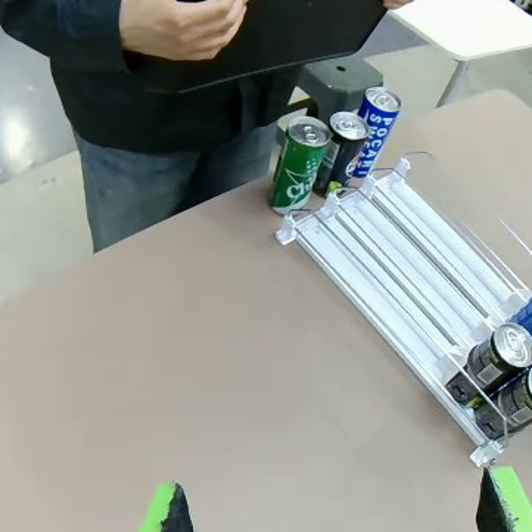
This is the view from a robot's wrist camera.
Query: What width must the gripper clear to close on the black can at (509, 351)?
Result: ~4.9 cm.
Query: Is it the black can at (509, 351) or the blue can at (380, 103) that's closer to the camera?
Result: The black can.
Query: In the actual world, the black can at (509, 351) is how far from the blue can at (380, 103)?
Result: ~36.0 cm.
